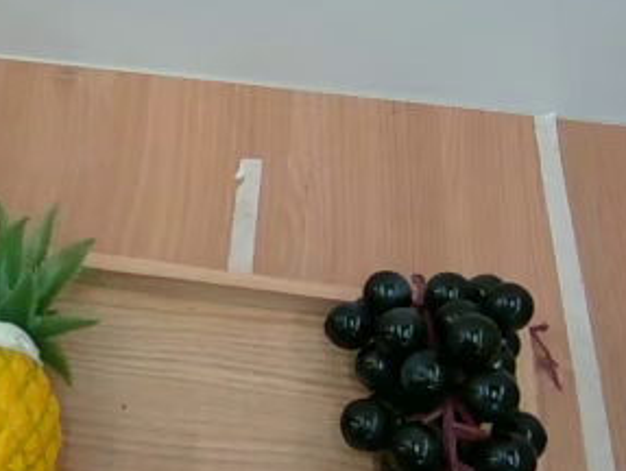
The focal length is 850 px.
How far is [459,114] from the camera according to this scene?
0.503m

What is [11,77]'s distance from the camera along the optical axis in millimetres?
476

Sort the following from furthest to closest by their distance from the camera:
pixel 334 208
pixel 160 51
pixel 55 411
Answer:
pixel 160 51, pixel 334 208, pixel 55 411

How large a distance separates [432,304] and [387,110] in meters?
0.166

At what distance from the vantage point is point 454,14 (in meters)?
0.461

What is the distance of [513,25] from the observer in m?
0.465

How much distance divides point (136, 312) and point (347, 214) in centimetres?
12.6

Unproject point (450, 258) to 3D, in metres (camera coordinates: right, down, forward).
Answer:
(0.067, 0.012, 0.439)

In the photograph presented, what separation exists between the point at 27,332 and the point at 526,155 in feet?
0.968

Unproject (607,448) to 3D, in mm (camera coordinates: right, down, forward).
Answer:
(127, 94, 387)

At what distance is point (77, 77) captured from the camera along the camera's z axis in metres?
0.483

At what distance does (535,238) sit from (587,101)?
0.325ft

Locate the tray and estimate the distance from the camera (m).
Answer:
[206,445], 0.350 m

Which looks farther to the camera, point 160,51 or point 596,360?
point 160,51

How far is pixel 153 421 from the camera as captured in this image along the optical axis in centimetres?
35.2

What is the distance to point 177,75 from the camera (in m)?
0.493

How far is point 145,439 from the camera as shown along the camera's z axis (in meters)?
0.346

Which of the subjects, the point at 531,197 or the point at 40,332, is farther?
the point at 531,197
